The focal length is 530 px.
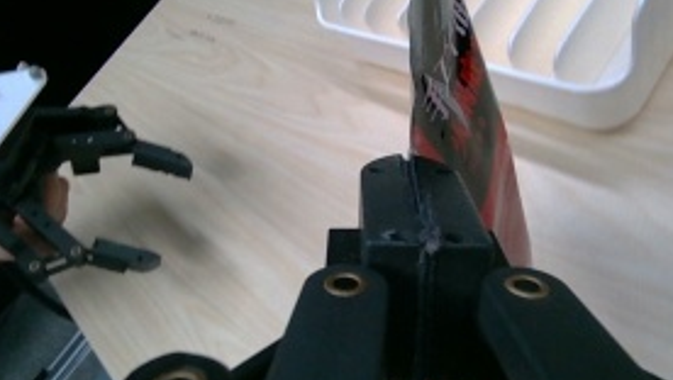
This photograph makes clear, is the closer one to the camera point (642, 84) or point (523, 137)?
point (642, 84)

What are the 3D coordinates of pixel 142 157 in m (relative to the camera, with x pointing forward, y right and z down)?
(0.362, -0.131, -0.023)

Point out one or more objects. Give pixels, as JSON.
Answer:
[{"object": "packet", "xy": [454, 69]}]

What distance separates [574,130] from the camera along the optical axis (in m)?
0.293

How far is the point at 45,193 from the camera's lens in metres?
0.366

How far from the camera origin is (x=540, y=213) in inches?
11.09

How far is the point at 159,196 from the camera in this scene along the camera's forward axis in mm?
451

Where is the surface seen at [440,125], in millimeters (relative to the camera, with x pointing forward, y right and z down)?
(114, 23, -14)

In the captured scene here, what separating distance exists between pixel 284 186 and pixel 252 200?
2.8 centimetres

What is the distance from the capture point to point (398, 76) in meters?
0.380

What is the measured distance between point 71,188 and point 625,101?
48.5 centimetres

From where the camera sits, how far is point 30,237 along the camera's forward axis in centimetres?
32.6

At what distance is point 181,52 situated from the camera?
1.808 feet

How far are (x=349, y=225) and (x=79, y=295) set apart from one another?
247mm

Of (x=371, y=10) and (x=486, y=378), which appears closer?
(x=486, y=378)

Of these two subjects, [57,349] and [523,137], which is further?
[57,349]

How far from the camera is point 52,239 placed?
31.8 centimetres

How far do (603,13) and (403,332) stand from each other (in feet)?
0.796
